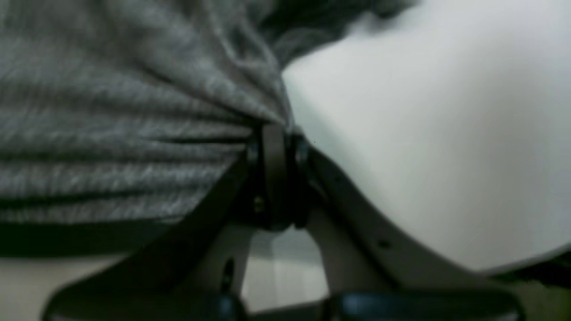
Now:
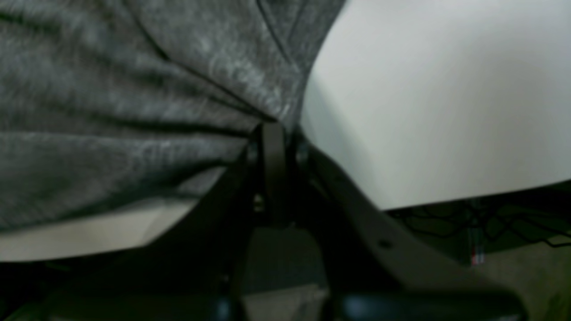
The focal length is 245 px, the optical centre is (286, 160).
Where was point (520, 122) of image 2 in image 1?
[502, 204]
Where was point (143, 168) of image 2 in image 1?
hidden
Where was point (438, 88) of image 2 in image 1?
[425, 177]
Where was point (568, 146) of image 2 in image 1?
[548, 224]
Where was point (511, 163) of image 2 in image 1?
[497, 243]
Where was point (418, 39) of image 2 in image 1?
[405, 135]
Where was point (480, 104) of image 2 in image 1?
[464, 190]
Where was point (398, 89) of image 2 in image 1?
[388, 181]
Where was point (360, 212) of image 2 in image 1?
on the gripper
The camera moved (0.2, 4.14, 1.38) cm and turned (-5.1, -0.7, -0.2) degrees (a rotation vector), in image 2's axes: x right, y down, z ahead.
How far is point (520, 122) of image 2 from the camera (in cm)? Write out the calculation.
Same point in image 1: (502, 204)
Lens distortion: small
Corrected for the turn = (502, 204) rotated by (5.1, 0.7, 0.2) degrees = (505, 183)
Parallax in y = 183 - 122 = 61 px
Pixels from centre = 183 - 160 = 23 px
Depth = (focal length * move down - pixels from centre * move ahead) / parallax = (245 * 4.14 - 23 * 1.38) / 61 = (1014.3 - 31.74) / 61 = 982.56 / 61 = 16.1 cm
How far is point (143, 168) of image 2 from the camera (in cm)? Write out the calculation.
Same point in image 1: hidden, so can't triangulate
Depth ~ 12.2 cm
